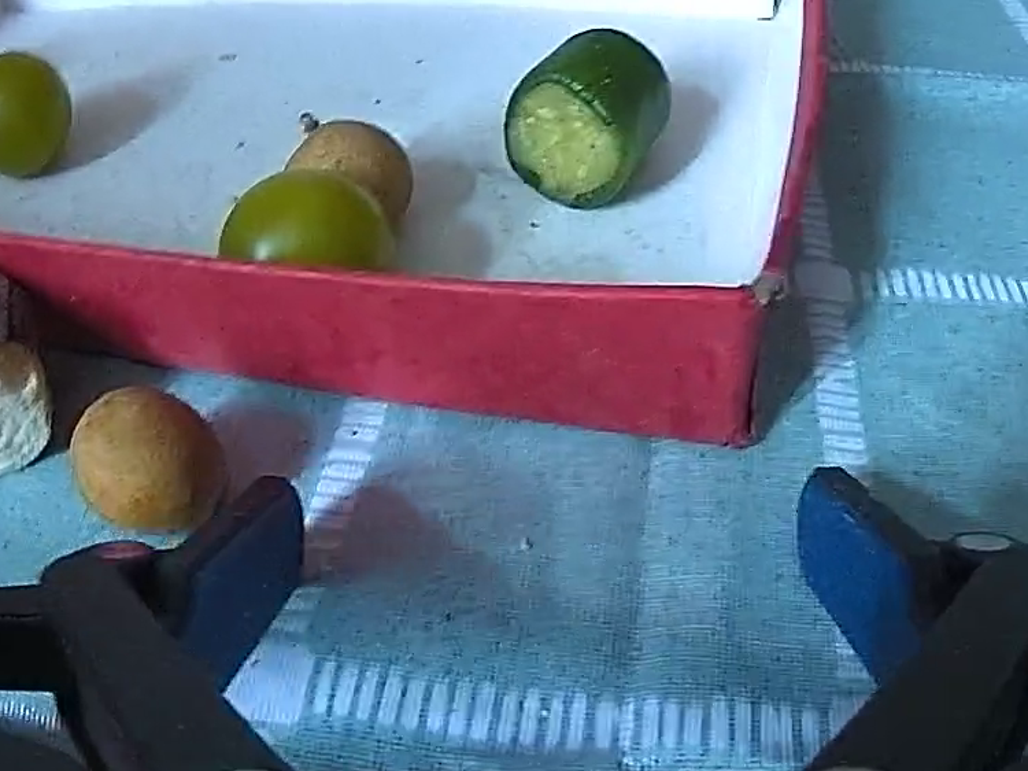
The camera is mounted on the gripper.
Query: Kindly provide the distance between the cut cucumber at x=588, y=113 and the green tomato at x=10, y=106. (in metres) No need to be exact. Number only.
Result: 0.15
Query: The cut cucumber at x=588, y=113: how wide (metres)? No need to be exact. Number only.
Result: 0.03
